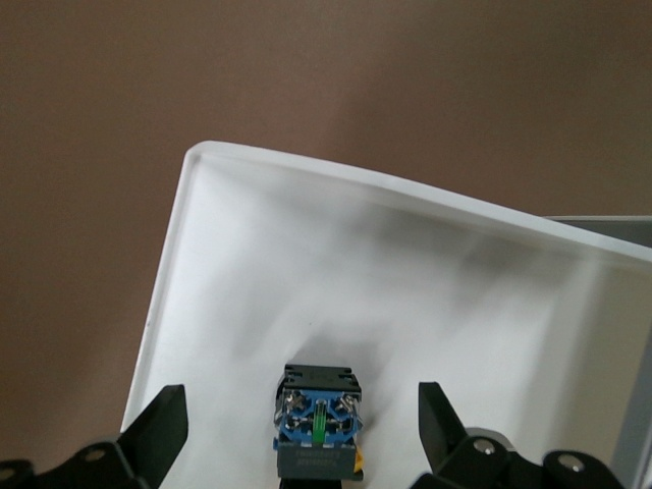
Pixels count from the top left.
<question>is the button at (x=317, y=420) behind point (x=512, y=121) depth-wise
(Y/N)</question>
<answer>N</answer>
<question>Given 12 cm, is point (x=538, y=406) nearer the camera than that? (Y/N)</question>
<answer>N</answer>
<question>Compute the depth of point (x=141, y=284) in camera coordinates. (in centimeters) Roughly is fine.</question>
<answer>38 cm</answer>
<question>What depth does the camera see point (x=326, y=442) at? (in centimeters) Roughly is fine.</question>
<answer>16 cm</answer>
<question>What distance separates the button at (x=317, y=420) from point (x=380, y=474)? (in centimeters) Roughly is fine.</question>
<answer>6 cm</answer>
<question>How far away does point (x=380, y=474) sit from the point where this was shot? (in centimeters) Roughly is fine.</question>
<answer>19 cm</answer>
